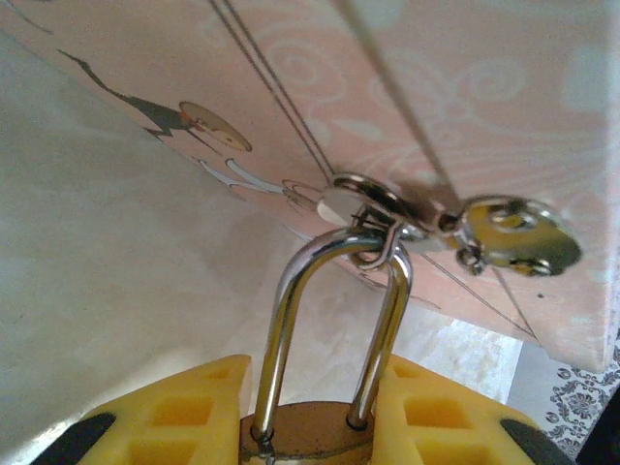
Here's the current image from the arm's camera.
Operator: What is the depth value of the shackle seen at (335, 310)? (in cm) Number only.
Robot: 15.5
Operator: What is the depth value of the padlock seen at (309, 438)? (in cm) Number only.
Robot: 7.7
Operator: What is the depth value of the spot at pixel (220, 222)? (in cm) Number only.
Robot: 10.5
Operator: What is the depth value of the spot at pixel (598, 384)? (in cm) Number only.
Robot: 47.8
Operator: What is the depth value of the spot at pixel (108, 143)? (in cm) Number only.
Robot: 8.0
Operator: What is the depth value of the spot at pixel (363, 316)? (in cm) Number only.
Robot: 17.2
